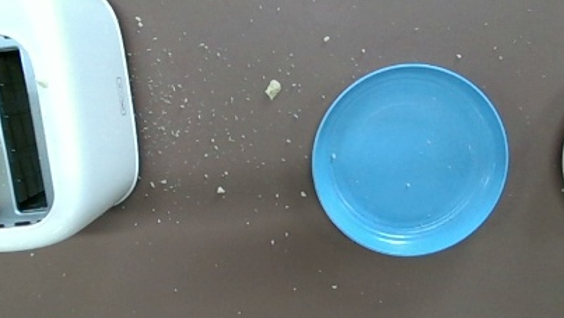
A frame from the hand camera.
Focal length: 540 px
**Where should a highlight box go to cover the blue plate seen at (412, 151), right or left?**
right

**Suppose a robot must pull the toaster, not push it, so it lines up with the image centre. Which side of the toaster should the gripper hold, right or left?**
right

**Rotating the image by a half turn, which half holds the toaster, left or right?**
right

